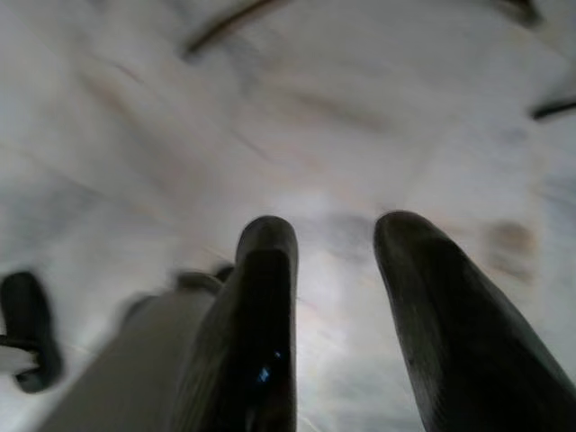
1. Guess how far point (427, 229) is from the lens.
Estimated at 8.2 centimetres.
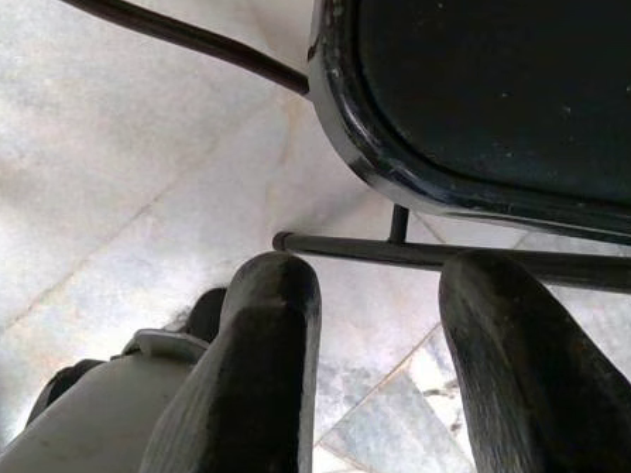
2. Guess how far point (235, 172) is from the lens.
Estimated at 62.2 centimetres.
